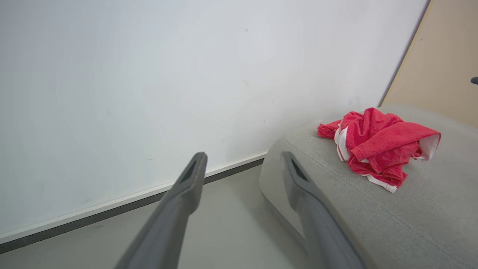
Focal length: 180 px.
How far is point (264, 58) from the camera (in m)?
0.658
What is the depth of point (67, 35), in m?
0.359
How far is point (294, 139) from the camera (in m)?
0.566
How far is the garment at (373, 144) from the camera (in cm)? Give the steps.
Physical size ~ 15.9 cm
Edge pixels: (358, 173), (390, 113)
Size in pixels = sqrt((390 - 358)**2 + (173 - 113)**2) = 68 px
Distance from the camera = focal length * physical size / size in pixels = 180 * 15.9 / 68 = 42.1 cm
